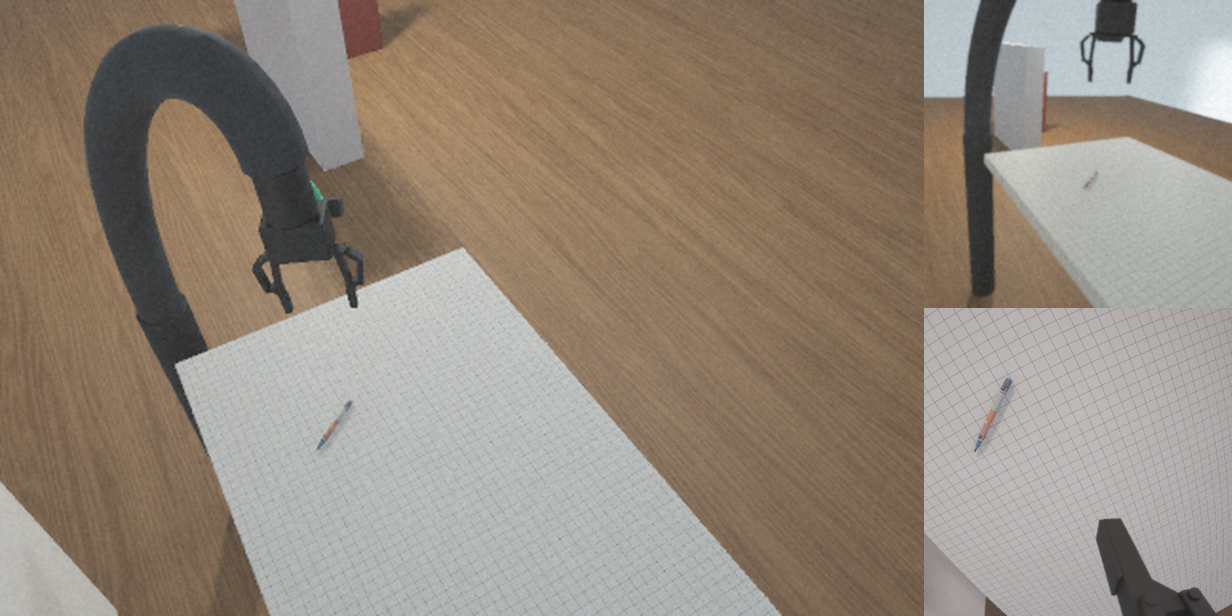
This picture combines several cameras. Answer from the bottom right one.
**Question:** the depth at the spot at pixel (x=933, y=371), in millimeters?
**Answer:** That's 284 mm.

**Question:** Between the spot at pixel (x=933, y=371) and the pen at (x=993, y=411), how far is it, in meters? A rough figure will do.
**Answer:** Around 0.08 m.

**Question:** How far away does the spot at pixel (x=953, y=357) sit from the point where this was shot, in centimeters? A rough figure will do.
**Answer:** It's 28 cm away.

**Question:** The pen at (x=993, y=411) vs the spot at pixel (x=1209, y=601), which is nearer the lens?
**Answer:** The nearer one is the pen at (x=993, y=411).

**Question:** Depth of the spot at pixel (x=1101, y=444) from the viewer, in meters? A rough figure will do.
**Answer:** Its depth is about 0.37 m.

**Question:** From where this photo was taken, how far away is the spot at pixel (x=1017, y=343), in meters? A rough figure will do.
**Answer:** It's about 0.29 m away.

